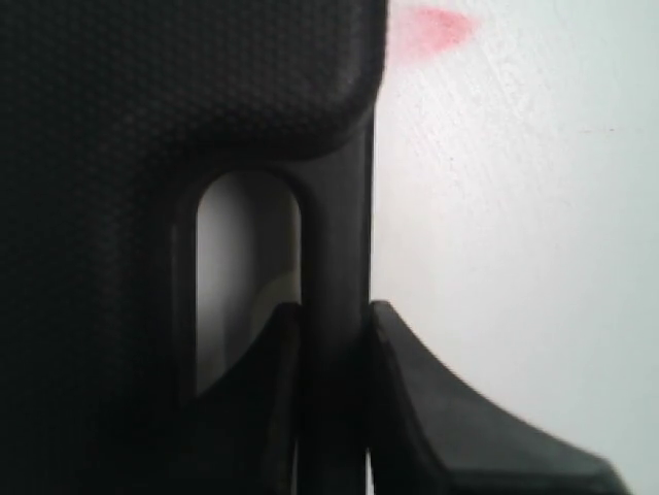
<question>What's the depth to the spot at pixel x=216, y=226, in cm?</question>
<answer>13.4 centimetres</answer>
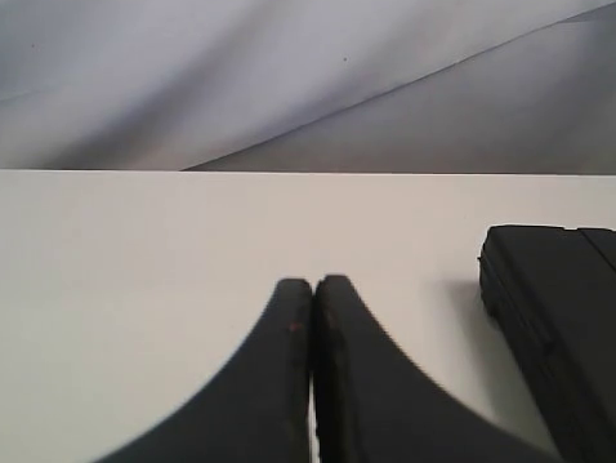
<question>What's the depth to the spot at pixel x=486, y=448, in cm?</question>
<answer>6.4 centimetres</answer>
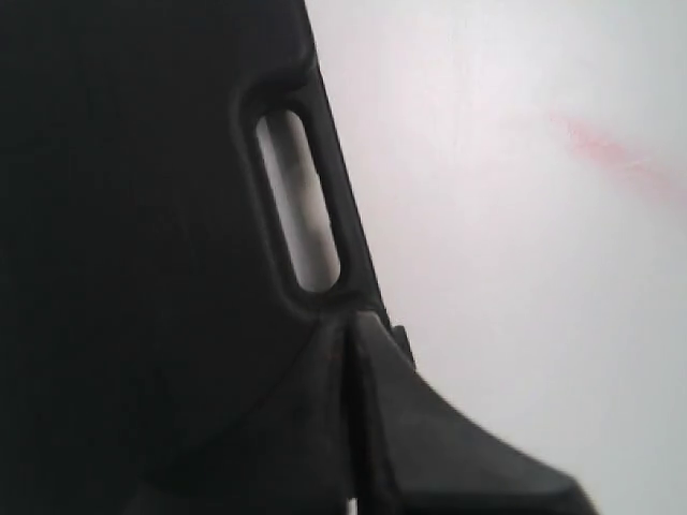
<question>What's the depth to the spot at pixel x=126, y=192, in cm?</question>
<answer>22.3 centimetres</answer>
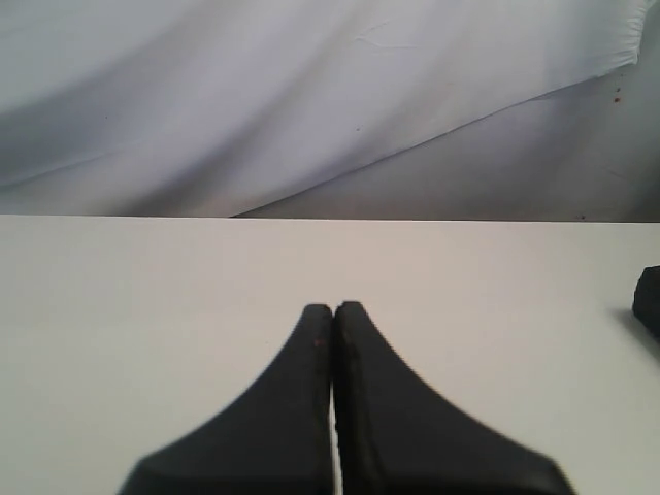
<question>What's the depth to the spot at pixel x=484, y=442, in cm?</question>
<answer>6.2 centimetres</answer>
